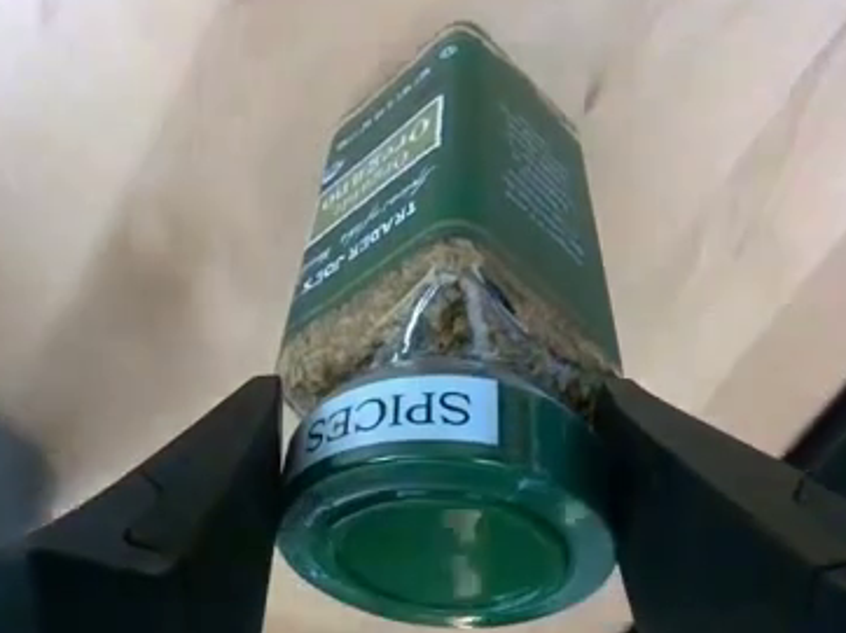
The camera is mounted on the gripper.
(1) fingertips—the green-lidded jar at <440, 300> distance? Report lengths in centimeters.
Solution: Distance from the claw tips to the green-lidded jar at <440, 300> is estimated at 1.9 centimeters.
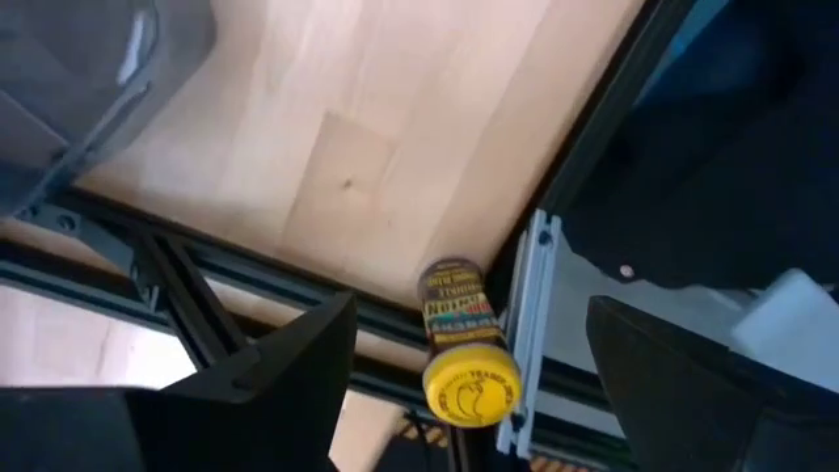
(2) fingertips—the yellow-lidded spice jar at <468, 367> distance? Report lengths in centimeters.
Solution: Distance from the claw tips to the yellow-lidded spice jar at <468, 367> is estimated at 10.5 centimeters.
